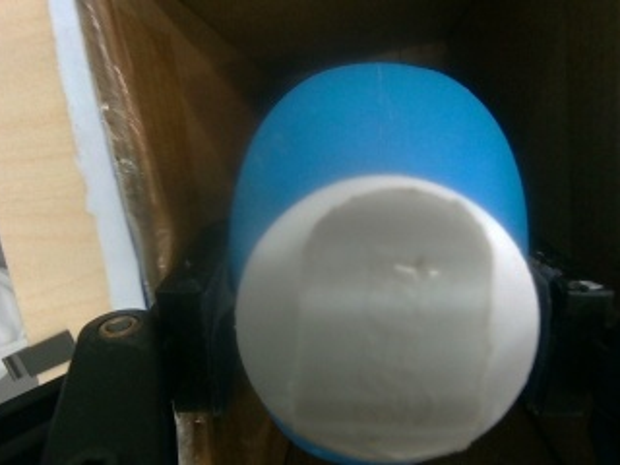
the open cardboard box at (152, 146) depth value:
0.091m
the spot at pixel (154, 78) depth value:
0.095m
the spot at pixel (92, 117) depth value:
0.253m
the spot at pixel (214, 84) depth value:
0.133m
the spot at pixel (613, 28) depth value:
0.077m
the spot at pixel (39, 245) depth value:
0.288m
